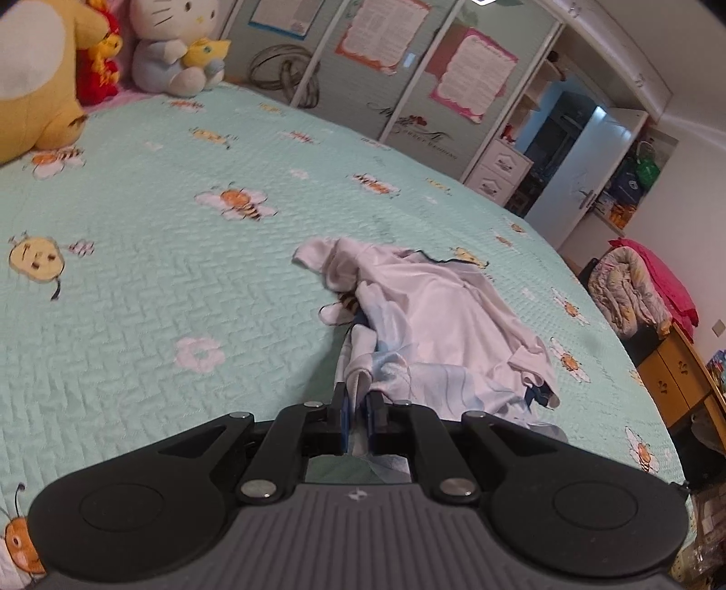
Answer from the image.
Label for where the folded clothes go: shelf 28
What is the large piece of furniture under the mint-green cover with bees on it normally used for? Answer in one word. Sleeping
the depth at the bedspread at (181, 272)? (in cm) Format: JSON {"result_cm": 36.4}
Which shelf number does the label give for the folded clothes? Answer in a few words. Shelf 28
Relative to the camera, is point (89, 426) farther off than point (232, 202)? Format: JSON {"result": false}
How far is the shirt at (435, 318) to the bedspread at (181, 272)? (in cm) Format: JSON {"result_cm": 37.1}
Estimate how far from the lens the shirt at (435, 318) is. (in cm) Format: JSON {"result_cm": 52.1}
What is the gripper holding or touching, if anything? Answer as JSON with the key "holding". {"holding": "fabric"}
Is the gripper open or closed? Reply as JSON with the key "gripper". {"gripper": "closed"}
